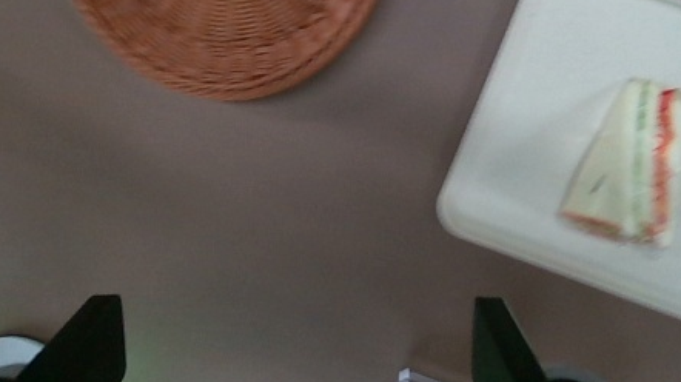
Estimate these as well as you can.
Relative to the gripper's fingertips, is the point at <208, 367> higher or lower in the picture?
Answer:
Lower.
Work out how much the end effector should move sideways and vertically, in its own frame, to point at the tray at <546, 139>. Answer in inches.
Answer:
7.6 in right, then 1.3 in down.
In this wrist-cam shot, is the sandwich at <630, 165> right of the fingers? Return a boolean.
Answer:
True
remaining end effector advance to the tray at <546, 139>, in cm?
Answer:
37.4 cm.
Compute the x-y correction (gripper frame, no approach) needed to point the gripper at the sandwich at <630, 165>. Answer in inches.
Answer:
10.0 in right, then 1.9 in down.
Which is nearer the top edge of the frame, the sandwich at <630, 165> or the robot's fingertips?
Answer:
The sandwich at <630, 165>.
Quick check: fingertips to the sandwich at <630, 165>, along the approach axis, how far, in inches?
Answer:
13.2 in.
